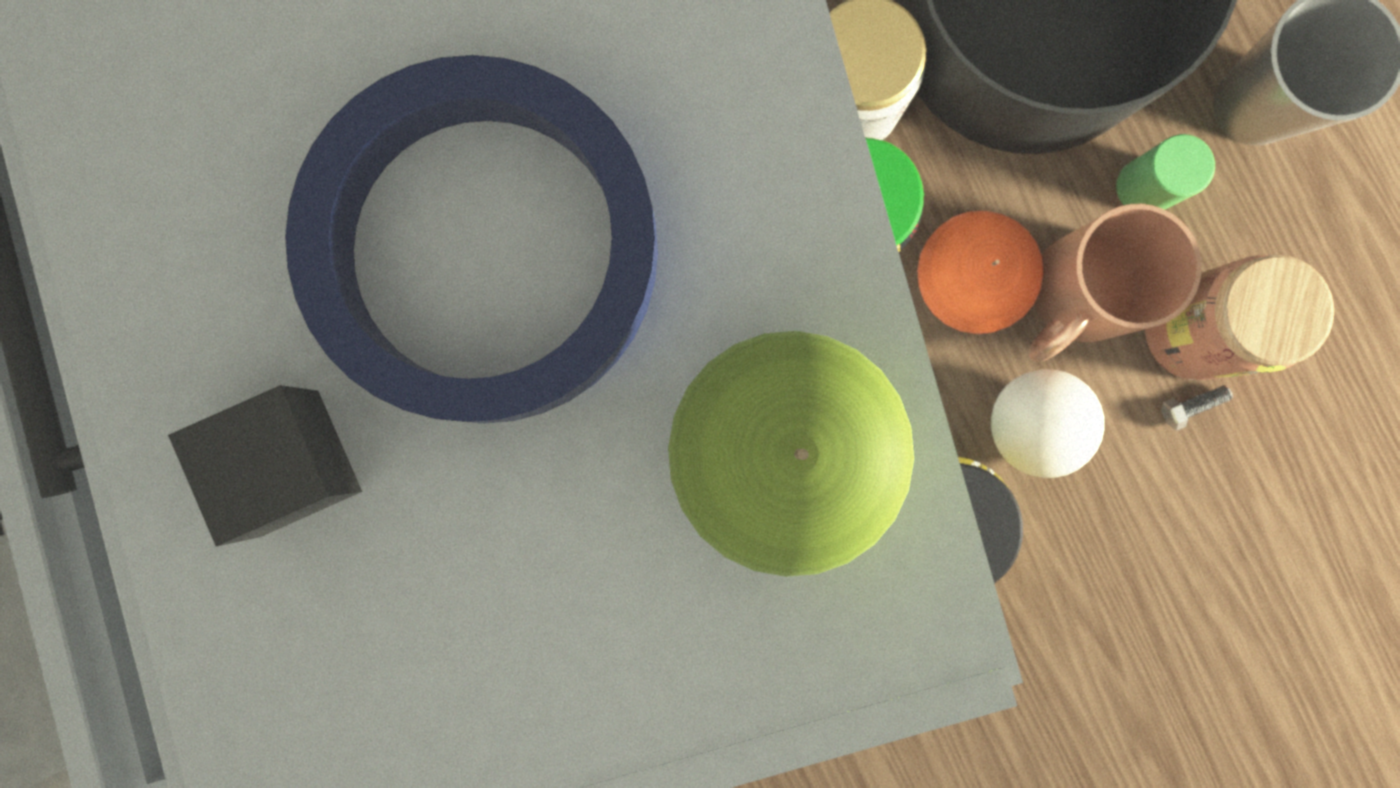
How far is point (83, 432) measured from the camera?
0.358 m

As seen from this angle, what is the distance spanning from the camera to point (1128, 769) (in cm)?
83.1

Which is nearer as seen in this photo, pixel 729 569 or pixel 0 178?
pixel 729 569

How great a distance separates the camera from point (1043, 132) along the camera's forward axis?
0.785 meters

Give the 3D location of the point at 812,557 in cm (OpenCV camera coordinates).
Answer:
(2.8, 4.0, 29.6)

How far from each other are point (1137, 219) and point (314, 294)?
23.53 inches

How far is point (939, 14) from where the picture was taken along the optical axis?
0.849 meters

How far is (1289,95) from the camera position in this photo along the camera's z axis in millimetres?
737

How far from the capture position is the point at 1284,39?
80.4 centimetres

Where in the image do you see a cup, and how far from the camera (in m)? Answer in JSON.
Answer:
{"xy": [1316, 67], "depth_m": 0.814}

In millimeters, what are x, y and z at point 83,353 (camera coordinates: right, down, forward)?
(-177, -12, 345)

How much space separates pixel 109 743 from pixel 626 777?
9.46 inches

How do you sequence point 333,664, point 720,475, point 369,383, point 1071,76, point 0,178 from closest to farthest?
point 720,475 → point 369,383 → point 333,664 → point 0,178 → point 1071,76

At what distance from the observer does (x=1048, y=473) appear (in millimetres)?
789

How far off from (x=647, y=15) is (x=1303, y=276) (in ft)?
1.738

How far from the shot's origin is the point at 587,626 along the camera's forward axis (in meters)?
0.342

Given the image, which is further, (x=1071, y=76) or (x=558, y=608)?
(x=1071, y=76)

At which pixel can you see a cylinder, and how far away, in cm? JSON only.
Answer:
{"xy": [1167, 173], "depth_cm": 77.9}

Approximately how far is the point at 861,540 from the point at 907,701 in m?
0.070
